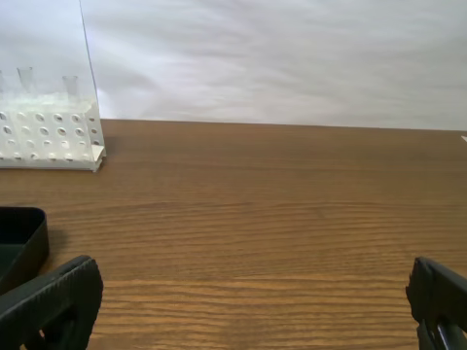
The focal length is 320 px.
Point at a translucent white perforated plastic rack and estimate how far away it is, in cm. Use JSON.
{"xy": [22, 131], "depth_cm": 40.6}
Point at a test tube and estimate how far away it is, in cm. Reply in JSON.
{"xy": [70, 79], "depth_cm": 54.1}
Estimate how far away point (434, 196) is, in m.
0.46
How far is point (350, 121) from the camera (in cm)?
65.6
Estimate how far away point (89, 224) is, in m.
0.35
